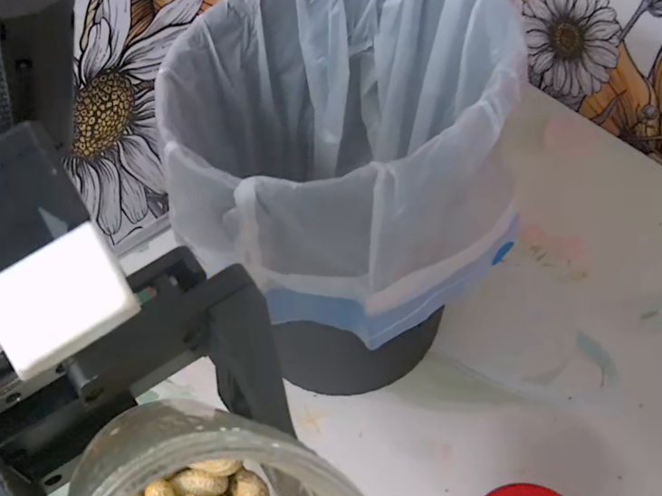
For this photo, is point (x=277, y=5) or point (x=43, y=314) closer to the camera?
Point (x=43, y=314).
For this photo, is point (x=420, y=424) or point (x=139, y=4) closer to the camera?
Point (x=420, y=424).
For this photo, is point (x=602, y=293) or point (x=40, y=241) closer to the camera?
Point (x=40, y=241).
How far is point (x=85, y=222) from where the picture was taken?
13.3 centimetres.
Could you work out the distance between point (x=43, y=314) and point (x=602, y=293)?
60.0 centimetres.
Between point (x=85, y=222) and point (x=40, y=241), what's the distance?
1.1 centimetres.
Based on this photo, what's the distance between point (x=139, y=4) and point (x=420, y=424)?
48.5 centimetres.
